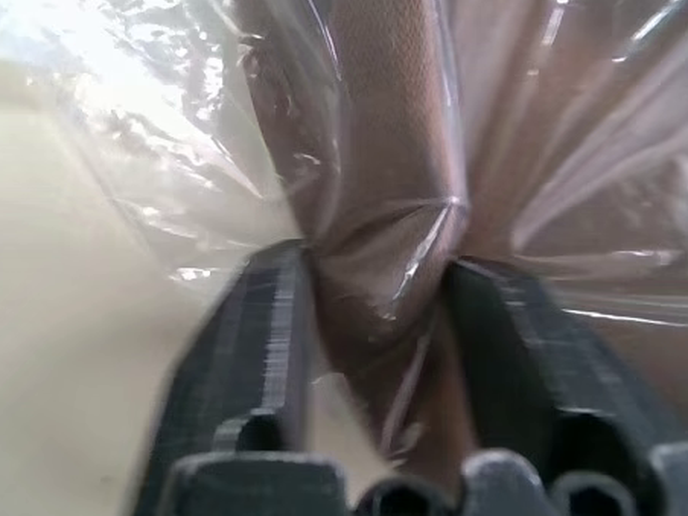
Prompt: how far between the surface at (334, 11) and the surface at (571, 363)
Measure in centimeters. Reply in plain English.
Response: From the surface at (334, 11) to the surface at (571, 363) it is 6.0 cm.

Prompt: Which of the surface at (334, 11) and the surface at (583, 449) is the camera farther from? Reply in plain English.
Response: Checking the surface at (334, 11) against the surface at (583, 449), the farther from the camera turns out to be the surface at (334, 11).

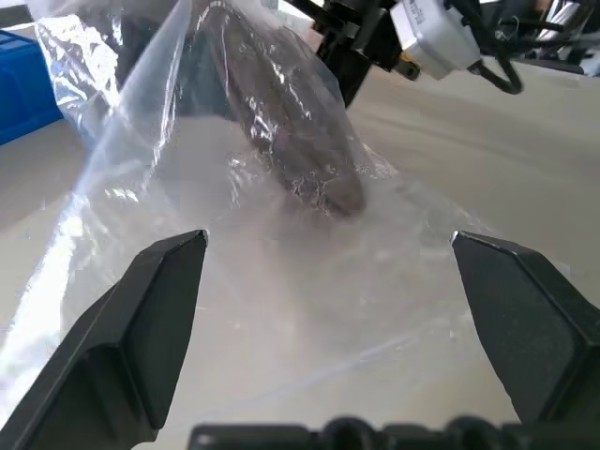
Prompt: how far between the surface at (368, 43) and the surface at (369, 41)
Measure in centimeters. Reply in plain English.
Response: From the surface at (368, 43) to the surface at (369, 41) it is 0.1 cm.

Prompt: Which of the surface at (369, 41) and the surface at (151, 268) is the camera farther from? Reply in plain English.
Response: Checking the surface at (369, 41) against the surface at (151, 268), the farther from the camera turns out to be the surface at (369, 41).

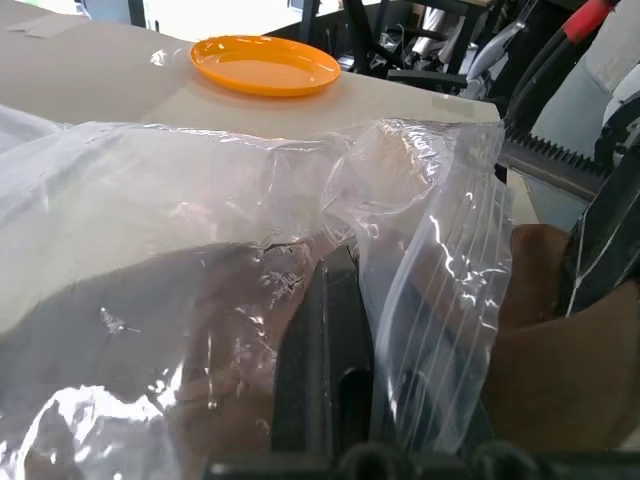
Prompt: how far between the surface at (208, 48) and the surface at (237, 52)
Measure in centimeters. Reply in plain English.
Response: From the surface at (208, 48) to the surface at (237, 52) it is 4.1 cm.

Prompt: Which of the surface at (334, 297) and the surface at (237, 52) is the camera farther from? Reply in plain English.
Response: Checking the surface at (334, 297) against the surface at (237, 52), the farther from the camera turns out to be the surface at (237, 52).

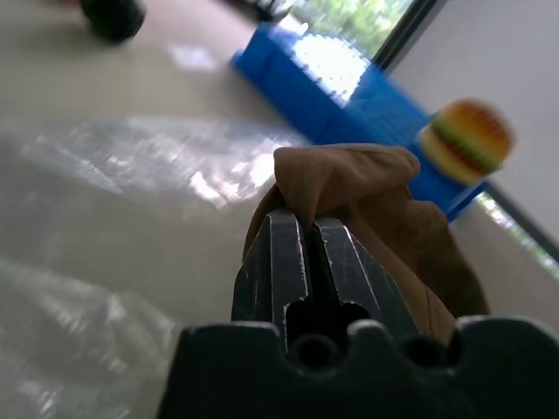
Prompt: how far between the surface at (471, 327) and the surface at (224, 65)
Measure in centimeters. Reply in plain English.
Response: From the surface at (471, 327) to the surface at (224, 65) it is 42.5 cm.

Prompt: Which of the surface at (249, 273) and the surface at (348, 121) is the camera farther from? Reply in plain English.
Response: Checking the surface at (249, 273) against the surface at (348, 121), the farther from the camera turns out to be the surface at (348, 121).

